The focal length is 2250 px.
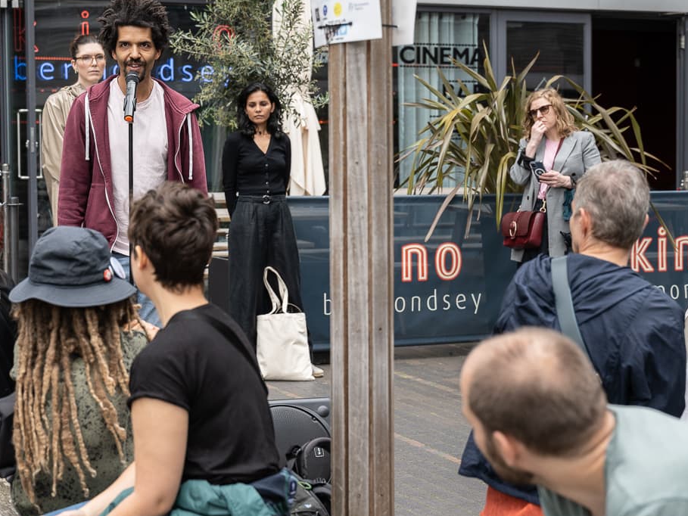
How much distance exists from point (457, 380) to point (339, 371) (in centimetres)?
860

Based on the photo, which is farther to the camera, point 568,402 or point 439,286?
point 439,286

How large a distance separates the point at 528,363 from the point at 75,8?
1739 centimetres

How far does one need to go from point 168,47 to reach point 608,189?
50.5 ft

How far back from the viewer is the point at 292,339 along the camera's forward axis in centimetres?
1465

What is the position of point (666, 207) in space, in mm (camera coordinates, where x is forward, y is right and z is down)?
(18305, 2630, -411)

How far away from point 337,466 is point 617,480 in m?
3.05

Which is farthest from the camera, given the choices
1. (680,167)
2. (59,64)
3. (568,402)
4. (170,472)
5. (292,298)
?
(680,167)

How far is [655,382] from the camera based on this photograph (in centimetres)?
584

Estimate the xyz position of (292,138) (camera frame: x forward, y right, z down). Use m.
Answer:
(18.73, -0.43, -0.99)

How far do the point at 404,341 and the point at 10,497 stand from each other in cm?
986

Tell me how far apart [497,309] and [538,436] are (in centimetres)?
1389

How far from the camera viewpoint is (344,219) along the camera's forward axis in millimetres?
6346

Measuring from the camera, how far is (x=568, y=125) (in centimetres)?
1491

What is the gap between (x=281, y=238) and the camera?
600 inches

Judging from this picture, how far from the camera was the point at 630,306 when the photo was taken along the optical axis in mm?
5787

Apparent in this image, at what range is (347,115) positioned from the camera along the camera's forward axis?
248 inches

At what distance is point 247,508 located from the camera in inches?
208

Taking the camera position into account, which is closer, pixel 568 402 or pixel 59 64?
pixel 568 402

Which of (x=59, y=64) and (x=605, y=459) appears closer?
(x=605, y=459)

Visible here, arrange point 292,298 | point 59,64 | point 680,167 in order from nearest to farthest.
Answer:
point 292,298
point 59,64
point 680,167

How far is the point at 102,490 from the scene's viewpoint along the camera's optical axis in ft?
20.1

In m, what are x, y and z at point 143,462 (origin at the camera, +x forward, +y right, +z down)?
(5.15, -0.46, 0.47)
